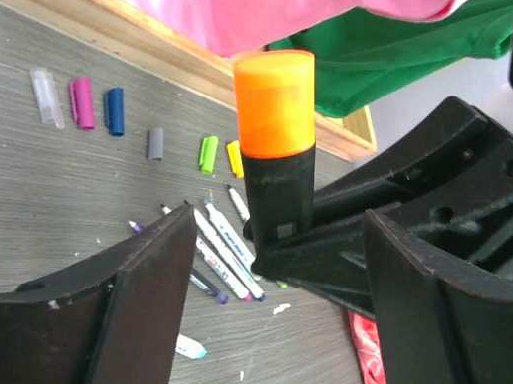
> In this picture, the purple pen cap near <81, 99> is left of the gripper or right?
left
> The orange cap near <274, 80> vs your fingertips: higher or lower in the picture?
higher
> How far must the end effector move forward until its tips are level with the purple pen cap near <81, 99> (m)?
0.149
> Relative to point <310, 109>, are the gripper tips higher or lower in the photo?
lower
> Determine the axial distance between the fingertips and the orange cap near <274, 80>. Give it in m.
0.016
